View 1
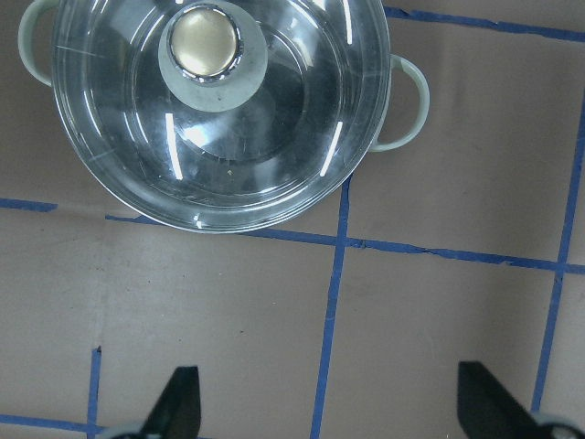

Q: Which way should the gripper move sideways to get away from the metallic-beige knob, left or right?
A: right
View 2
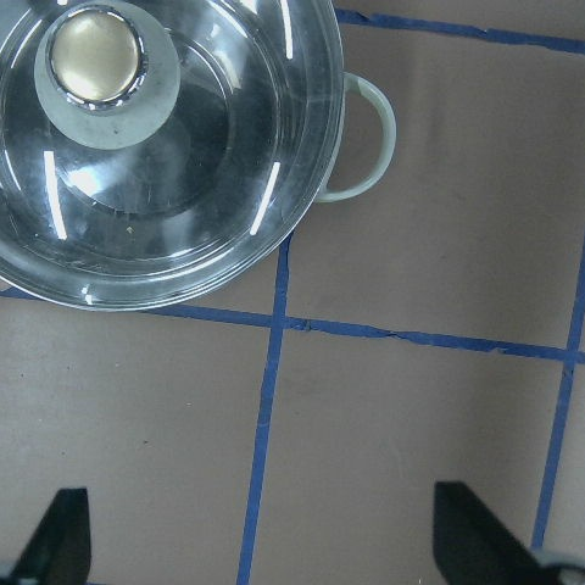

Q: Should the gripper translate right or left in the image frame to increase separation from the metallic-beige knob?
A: right
